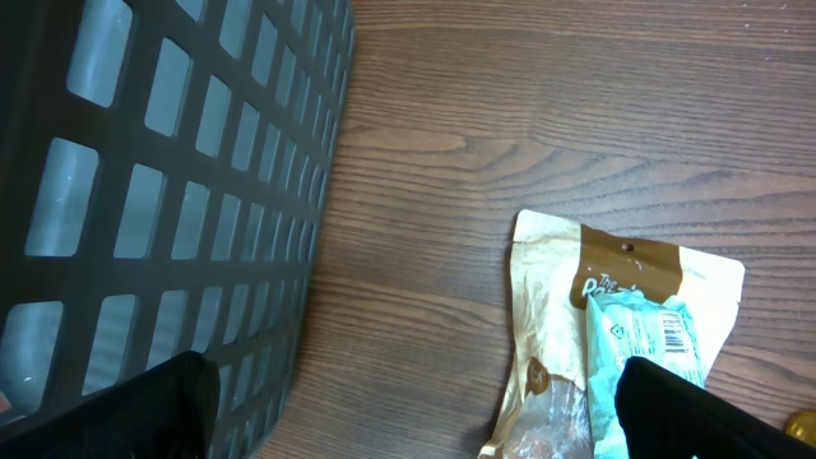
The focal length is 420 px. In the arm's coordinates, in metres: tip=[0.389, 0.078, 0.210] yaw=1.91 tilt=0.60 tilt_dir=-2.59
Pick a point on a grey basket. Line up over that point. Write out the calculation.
Grey basket: pixel (174, 96)
Where the gripper would land: (448, 312)
Error right in the image ≈ -0.069 m
Error up in the image ≈ 0.074 m
Image right, in the arm's axes = (cos(yaw), sin(yaw)) = (cos(1.91), sin(1.91)) = (-0.333, 0.943)
Image up, in the arm's axes = (-sin(yaw), cos(yaw)) = (-0.943, -0.333)
Move = error right * image right + error up * image up = -0.069 * (-0.333, 0.943) + 0.074 * (-0.943, -0.333) = (-0.047, -0.090) m
New position = tip + move = (0.389, 0.078) + (-0.047, -0.090) = (0.342, -0.012) m
Length of the move = sqrt((-0.047)^2 + (-0.090)^2) = 0.102 m
Already lined up (within 0.02 m)? 0.102 >= 0.02, so no
